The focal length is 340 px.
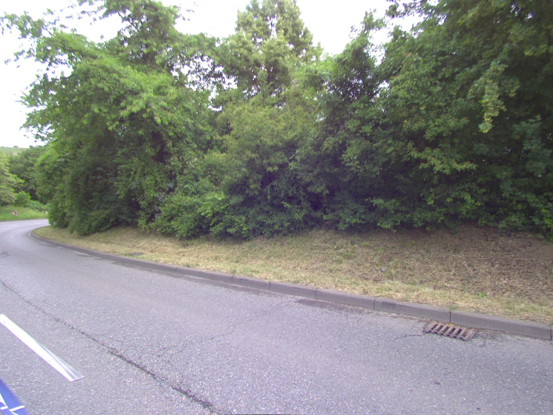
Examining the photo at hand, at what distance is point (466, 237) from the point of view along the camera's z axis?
680 centimetres

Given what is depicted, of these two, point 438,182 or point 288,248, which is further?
point 288,248

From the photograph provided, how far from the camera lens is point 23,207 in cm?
5732

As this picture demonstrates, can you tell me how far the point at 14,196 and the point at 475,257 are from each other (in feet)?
227

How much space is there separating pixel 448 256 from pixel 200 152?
10.3 metres

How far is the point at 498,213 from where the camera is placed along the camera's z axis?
6.96 m

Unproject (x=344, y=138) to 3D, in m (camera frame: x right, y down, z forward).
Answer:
(1.43, -1.42, 7.38)

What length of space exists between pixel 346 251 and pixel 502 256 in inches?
112

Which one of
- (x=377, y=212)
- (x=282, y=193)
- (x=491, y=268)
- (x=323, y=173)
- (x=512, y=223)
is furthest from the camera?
(x=282, y=193)

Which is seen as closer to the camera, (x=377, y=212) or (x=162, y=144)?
(x=377, y=212)

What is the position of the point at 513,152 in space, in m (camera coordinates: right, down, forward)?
(4.42, -0.99, 6.63)

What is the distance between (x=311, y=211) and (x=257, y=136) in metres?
2.37

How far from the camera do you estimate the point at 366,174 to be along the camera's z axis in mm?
8234

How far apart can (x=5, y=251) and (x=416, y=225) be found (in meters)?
15.4

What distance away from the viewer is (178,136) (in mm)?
13037

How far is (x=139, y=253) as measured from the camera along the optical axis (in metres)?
11.4

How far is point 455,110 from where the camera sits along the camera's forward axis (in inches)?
225

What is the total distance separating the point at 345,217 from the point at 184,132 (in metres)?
7.42

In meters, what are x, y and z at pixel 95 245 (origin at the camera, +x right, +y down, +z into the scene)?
(-7.40, 1.51, 13.76)

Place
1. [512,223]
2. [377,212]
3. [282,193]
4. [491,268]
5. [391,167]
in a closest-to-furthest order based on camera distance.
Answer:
[491,268], [512,223], [391,167], [377,212], [282,193]

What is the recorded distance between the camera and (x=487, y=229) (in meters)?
6.84

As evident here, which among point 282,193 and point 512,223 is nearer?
point 512,223

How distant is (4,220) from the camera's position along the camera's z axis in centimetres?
4589
